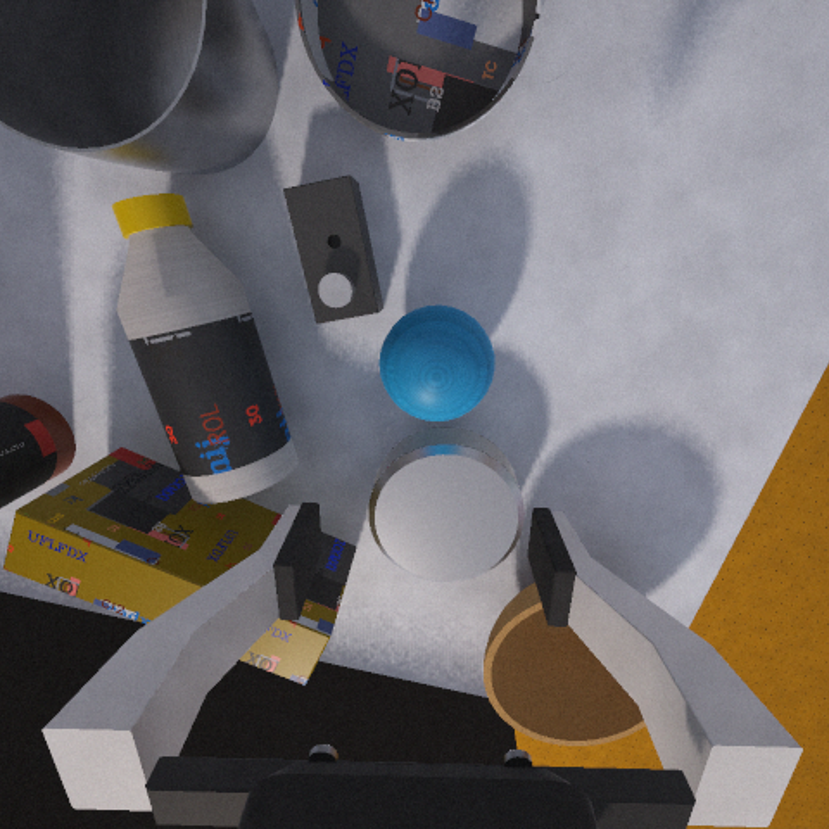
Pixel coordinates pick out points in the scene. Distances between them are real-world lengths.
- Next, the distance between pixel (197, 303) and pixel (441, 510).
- 6.1in.
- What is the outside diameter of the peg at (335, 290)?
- 0.6in.
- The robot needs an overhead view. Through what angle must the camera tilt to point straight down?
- 19°.
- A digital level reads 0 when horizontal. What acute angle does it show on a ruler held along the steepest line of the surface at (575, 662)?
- 49°.
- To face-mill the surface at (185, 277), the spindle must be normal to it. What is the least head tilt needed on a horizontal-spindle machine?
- 44°.
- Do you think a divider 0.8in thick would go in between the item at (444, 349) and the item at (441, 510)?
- Nope.
